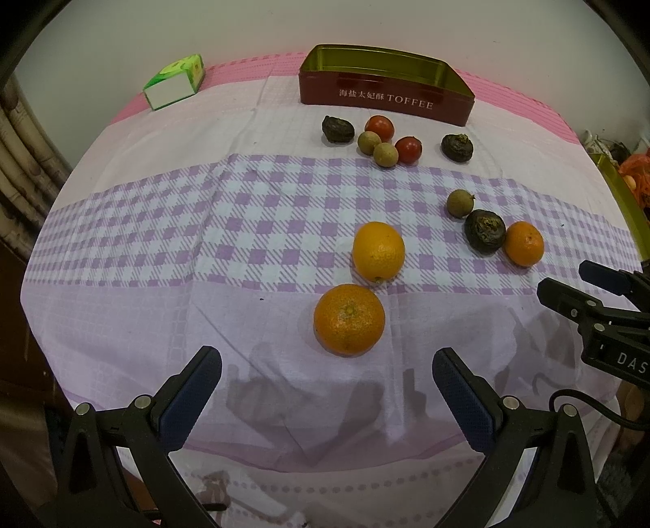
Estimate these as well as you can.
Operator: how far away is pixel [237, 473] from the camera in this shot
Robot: Looks like 11.8 centimetres.
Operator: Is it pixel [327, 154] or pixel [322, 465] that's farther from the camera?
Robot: My answer is pixel [327, 154].
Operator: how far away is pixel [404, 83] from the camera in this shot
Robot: The camera is 22.1 centimetres from pixel [404, 83].
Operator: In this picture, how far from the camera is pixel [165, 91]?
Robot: That's 28.9 centimetres.
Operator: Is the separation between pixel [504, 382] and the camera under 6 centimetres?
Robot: No
